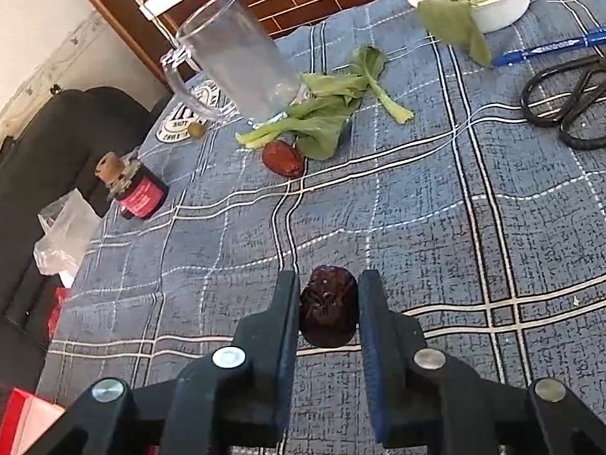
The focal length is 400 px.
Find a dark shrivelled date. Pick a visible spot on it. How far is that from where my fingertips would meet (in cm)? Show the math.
Where the fingertips would meet: at (328, 294), depth ≈ 12.9 cm
Dark shrivelled date: at (328, 306), depth ≈ 11.2 cm
Ahead = object depth - fingertip depth = 11.2 - 12.9 = -1.7 cm
Right of the fingertips ≈ 0.0 cm
Down from the fingertips ≈ -0.1 cm
Total distance = √(ahead² + right² + down²) = √((-1.7)² + 0.0² + (-0.1)²) = 1.7 cm
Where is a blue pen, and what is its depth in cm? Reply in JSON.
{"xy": [556, 47], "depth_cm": 29.2}
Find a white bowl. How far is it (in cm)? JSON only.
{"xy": [498, 7], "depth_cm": 32.0}
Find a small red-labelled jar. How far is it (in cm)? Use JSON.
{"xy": [140, 194], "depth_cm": 44.7}
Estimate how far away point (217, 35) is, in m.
0.36
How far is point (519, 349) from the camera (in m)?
0.18
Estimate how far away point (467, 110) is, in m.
0.31
